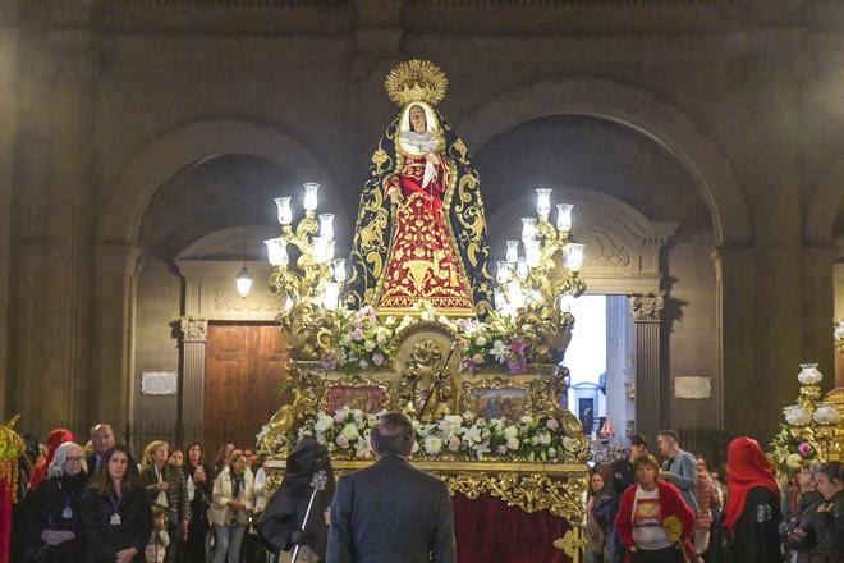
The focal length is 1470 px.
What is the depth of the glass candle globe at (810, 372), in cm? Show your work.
Edges: (797, 376), (823, 376)
Actual span: about 23.6 cm
Apparent span = 823 - 797 = 26 px
Distance = focal length * actual span / apparent span = 1470 * 23.6 / 26 = 1334.3 cm
